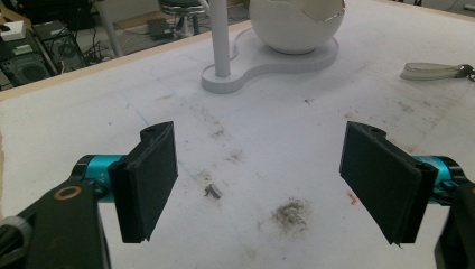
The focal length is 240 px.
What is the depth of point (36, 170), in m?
0.225
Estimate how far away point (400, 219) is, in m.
0.073
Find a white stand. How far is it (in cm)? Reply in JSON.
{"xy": [255, 61], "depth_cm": 35.8}
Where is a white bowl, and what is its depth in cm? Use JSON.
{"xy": [296, 25], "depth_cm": 31.6}
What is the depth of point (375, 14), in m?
0.560
